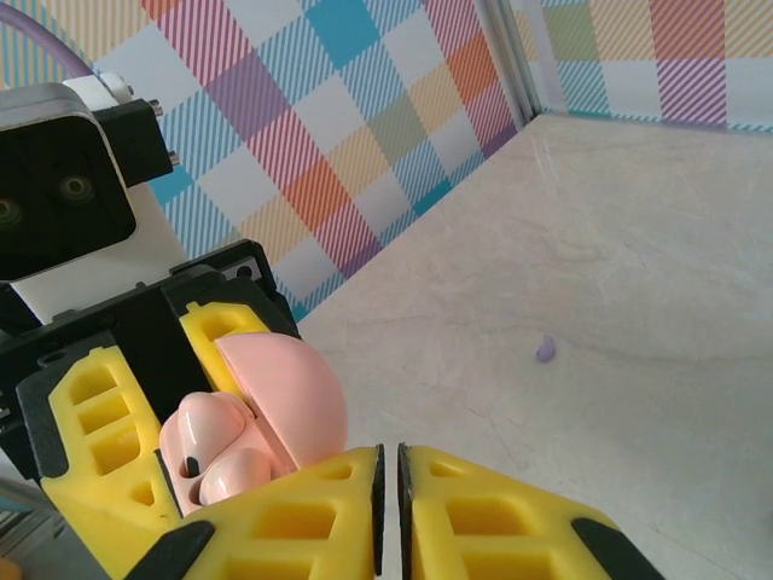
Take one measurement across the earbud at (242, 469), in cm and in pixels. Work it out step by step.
True size ≈ 1.4 cm
Edge pixels: (201, 486), (268, 459)
Size in the image = sqrt((268 - 201)^2 + (486 - 459)^2) = 72 px
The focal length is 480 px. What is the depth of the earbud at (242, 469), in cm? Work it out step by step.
Depth = focal length * true size / size in the image = 480 * 1.4 / 72 = 9.3 cm
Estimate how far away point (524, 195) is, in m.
0.696
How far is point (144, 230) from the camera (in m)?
0.157
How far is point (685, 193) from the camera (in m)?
0.552
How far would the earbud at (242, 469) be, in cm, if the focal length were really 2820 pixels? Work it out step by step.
Depth = focal length * true size / size in the image = 2820 * 1.4 / 72 = 54.8 cm
